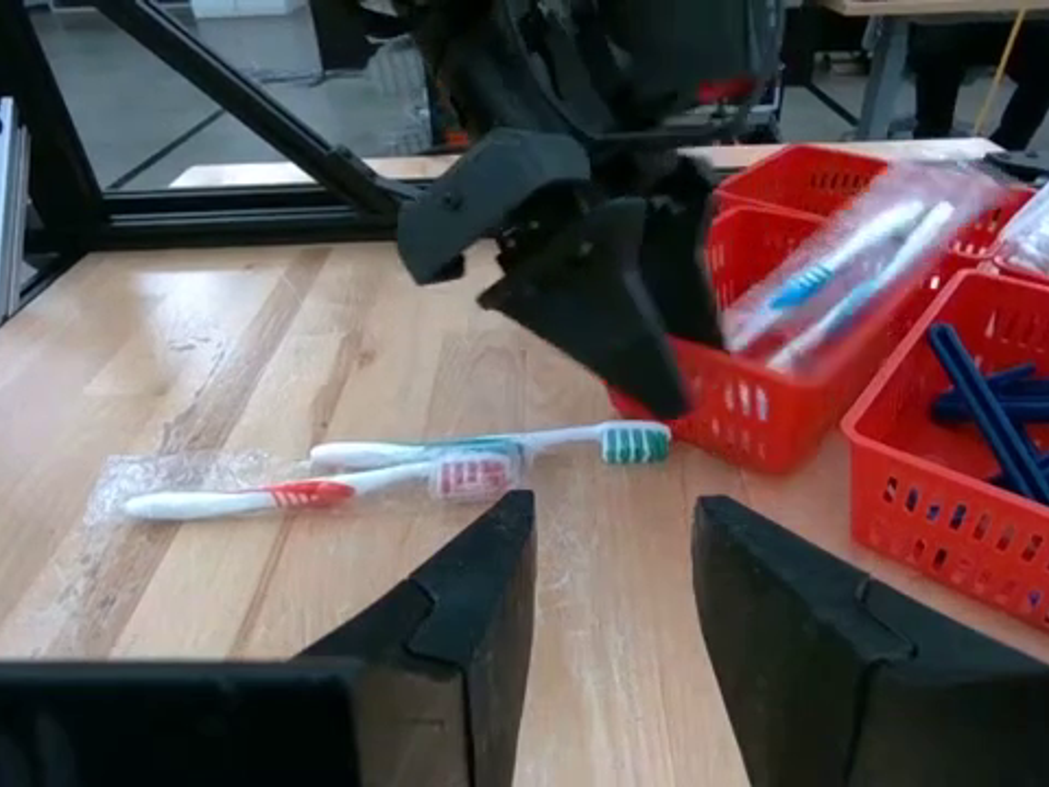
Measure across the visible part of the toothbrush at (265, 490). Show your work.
Actual size ≈ 16.2 cm
Edges: (129, 500), (517, 472)
Size in the image = √((517 - 129)² + (500 - 472)²) = 389 px
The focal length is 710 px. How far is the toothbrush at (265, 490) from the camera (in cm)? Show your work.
Depth = focal length · actual size / size in the image = 710 · 16.2 / 389 = 29.6 cm
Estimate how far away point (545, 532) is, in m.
0.278
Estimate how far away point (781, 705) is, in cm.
7.4
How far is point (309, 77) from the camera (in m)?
3.607
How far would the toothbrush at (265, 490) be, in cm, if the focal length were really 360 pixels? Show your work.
Depth = focal length · actual size / size in the image = 360 · 16.2 / 389 = 15.0 cm
